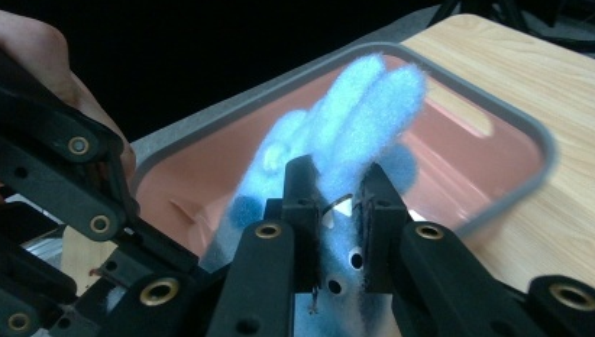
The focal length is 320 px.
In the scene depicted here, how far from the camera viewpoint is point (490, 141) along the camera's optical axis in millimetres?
234

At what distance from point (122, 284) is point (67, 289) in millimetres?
21

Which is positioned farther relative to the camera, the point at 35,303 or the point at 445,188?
the point at 445,188

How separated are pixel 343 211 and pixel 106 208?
66 mm

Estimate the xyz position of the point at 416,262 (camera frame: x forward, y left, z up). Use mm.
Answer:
(62, -23, -19)

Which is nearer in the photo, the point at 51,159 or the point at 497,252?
the point at 51,159

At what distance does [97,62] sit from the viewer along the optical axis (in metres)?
0.88

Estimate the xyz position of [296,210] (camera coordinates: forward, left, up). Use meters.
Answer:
(0.074, 0.000, -0.010)

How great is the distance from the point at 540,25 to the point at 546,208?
1282 mm

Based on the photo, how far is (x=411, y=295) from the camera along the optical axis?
0.07 m

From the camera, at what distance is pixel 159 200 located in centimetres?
28.1

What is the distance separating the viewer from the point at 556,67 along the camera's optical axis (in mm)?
337

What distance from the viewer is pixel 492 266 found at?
23.0 centimetres

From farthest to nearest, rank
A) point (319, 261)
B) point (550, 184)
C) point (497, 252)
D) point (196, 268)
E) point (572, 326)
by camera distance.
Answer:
point (550, 184) → point (497, 252) → point (196, 268) → point (319, 261) → point (572, 326)

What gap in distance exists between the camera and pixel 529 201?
253mm

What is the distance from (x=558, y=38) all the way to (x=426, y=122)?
1.21m

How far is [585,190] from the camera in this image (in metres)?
0.25

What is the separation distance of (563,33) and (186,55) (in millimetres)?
1310

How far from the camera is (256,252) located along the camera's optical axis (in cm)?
6.2

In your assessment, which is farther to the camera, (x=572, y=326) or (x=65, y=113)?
(x=65, y=113)

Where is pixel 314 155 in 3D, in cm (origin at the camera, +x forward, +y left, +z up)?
(9.5, -0.5, 0.4)

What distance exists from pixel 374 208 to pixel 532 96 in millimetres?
343

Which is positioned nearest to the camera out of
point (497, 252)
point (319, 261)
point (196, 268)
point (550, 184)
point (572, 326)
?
point (572, 326)
